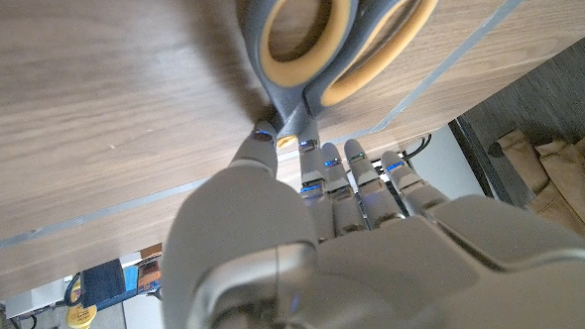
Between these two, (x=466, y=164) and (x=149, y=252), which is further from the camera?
(x=466, y=164)

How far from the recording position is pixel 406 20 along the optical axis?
11.5cm

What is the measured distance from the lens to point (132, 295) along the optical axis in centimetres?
145.1

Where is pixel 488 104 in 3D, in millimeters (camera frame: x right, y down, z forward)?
(1192, -332, 1348)

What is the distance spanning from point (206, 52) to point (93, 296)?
68.5 cm

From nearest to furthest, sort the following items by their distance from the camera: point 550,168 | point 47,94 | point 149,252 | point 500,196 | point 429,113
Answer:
point 47,94
point 429,113
point 149,252
point 550,168
point 500,196

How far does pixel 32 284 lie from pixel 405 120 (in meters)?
0.60

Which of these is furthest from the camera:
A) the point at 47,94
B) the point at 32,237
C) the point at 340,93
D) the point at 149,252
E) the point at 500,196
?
the point at 500,196

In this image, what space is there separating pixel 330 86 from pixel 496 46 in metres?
0.17

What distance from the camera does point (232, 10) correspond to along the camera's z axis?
0.261 feet

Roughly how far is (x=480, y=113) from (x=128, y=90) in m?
1.84

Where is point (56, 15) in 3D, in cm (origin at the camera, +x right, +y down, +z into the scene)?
(-6.5, -3.8, 6.3)

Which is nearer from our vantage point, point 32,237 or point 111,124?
point 111,124

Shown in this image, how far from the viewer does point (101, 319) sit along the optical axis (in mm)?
1555

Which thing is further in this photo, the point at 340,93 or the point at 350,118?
the point at 350,118

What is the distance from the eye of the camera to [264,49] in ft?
0.29

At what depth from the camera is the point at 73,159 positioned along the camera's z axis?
0.12 meters

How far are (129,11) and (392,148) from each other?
0.45 metres

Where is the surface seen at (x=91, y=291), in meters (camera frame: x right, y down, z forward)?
(-0.472, 0.276, 0.507)

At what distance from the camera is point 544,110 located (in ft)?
3.69

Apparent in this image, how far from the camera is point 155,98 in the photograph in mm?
102

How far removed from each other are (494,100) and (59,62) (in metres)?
1.80

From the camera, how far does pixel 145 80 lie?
9.1 cm
